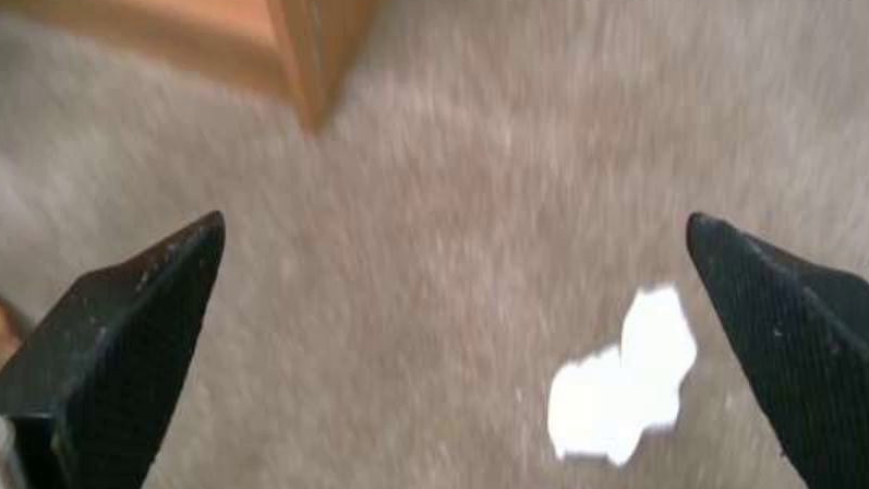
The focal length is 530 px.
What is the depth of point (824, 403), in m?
0.082
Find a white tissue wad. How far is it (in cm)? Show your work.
Location: (620, 379)
Edge pixels: (556, 455), (688, 325)
Size in the image = √((688 - 556)² + (455 - 325)²) = 185 px
Actual size ≈ 10.9 cm
Depth = focal length · actual size / size in the image = 530 · 10.9 / 185 = 31.2 cm
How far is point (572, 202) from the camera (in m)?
0.382
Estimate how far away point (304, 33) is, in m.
0.383
